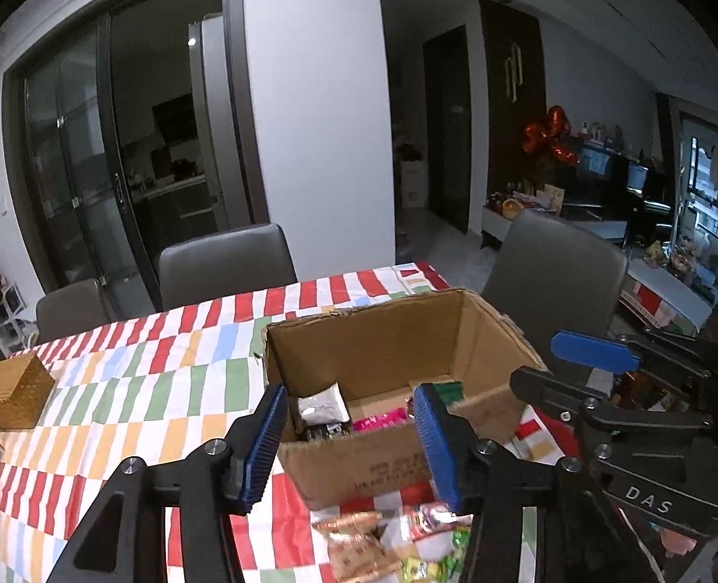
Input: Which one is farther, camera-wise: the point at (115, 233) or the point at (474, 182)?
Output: The point at (474, 182).
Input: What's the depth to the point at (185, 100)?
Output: About 2.42m.
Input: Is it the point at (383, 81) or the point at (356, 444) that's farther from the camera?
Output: The point at (383, 81).
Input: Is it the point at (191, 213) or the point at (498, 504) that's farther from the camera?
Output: The point at (191, 213).
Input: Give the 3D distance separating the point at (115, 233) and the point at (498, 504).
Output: About 1.81m.
